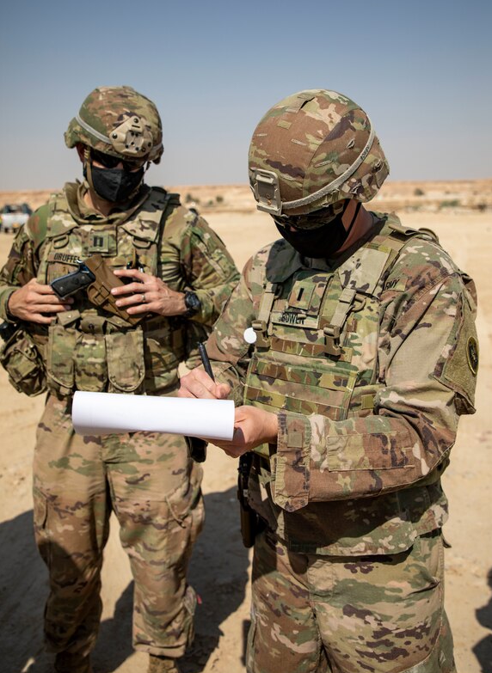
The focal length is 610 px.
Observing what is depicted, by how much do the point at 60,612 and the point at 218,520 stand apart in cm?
199

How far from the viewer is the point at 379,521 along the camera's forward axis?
6.72 feet

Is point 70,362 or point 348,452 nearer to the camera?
point 348,452

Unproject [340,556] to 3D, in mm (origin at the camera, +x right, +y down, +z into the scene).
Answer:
(325, 759, 2123)

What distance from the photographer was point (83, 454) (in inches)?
122

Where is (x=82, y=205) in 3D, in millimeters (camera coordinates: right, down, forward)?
(-879, -701, 3281)

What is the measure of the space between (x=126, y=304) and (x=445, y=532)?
3172 millimetres

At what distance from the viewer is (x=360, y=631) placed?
209 centimetres

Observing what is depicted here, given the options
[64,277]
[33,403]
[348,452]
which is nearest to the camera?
[348,452]

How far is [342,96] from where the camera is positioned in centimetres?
209

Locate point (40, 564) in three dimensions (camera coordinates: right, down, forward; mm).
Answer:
(-1471, 1634, 4404)

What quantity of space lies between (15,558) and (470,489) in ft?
12.2

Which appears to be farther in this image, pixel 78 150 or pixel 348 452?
pixel 78 150

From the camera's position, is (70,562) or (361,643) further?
(70,562)

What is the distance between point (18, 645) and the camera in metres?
3.65

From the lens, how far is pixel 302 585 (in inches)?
88.4

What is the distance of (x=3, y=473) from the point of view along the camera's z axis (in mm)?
5597

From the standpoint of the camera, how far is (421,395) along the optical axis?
180 cm

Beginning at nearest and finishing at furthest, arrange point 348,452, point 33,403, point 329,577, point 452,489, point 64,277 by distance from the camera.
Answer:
point 348,452 → point 329,577 → point 64,277 → point 452,489 → point 33,403

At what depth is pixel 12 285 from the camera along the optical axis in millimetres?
3445

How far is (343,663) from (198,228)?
2.22m

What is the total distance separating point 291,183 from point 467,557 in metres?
3.51

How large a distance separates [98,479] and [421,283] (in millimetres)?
1995
